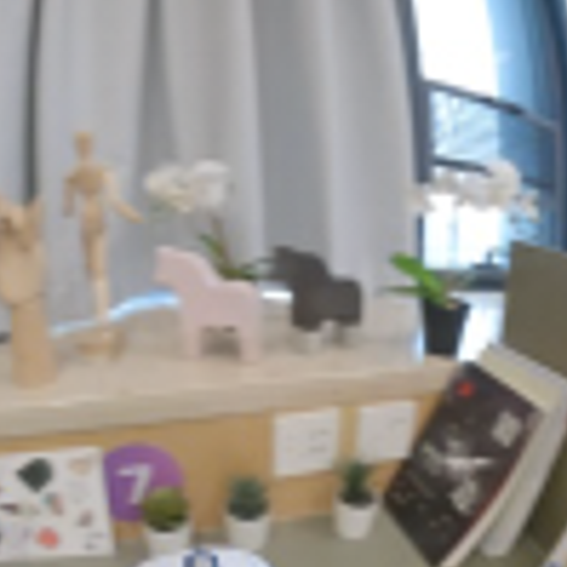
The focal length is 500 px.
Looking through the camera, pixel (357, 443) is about 65.4 centimeters away.
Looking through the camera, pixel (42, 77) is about 77.7 centimeters away.
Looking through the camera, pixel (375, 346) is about 75.3 centimeters away.
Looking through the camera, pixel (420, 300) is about 72.9 centimeters away.
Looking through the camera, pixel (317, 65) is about 93.8 centimeters away.
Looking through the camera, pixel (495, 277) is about 139.8 centimeters away.
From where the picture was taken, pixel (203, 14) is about 89.1 centimeters away.
